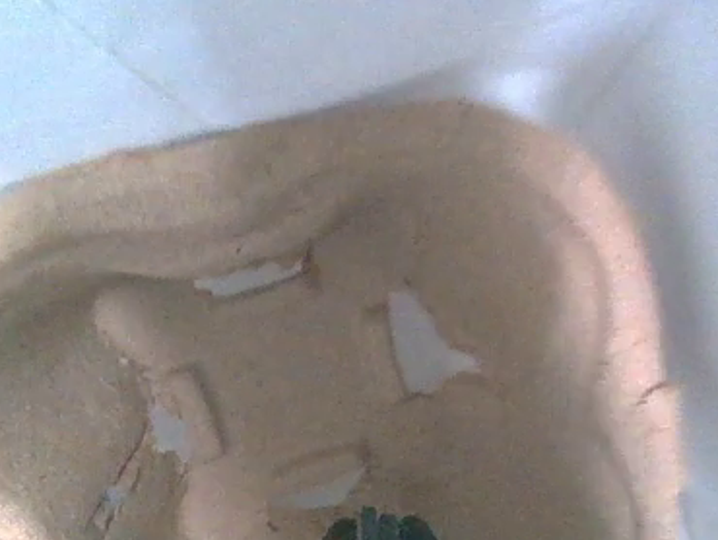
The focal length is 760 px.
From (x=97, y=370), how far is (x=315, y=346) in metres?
0.037

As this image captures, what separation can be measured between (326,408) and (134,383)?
0.111 ft

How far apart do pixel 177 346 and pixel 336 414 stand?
1.21 inches

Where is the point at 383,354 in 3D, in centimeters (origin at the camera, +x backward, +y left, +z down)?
(-13.5, -0.4, 1.5)

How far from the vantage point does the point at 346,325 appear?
136 millimetres

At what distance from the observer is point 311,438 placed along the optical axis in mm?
137

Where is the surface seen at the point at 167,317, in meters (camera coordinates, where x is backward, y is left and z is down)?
(-0.131, 0.033, 0.008)

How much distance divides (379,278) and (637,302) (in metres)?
0.043

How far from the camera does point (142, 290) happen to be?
128 millimetres

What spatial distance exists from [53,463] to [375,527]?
0.056 metres

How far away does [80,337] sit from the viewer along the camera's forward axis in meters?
0.123

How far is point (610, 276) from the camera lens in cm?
11.2

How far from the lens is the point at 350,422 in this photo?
0.446 feet

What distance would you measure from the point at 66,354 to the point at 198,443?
0.029 metres

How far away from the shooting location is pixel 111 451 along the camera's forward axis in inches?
4.92

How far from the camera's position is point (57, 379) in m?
0.119

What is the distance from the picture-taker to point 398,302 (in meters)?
0.135

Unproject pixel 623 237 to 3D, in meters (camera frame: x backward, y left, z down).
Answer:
(-0.114, -0.040, -0.005)
